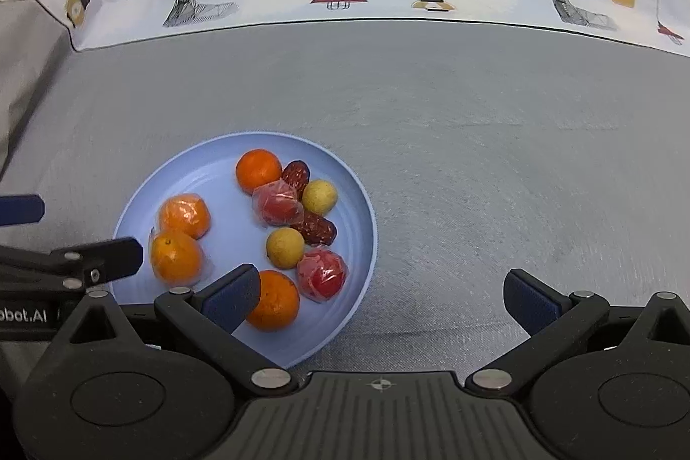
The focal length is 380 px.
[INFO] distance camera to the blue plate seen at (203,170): 29.1 centimeters
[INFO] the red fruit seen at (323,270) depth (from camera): 22.5 centimeters
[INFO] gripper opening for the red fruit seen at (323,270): 3.1 centimeters
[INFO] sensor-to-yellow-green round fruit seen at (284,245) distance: 23.6 centimeters
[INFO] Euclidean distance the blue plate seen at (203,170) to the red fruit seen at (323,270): 14.7 centimeters
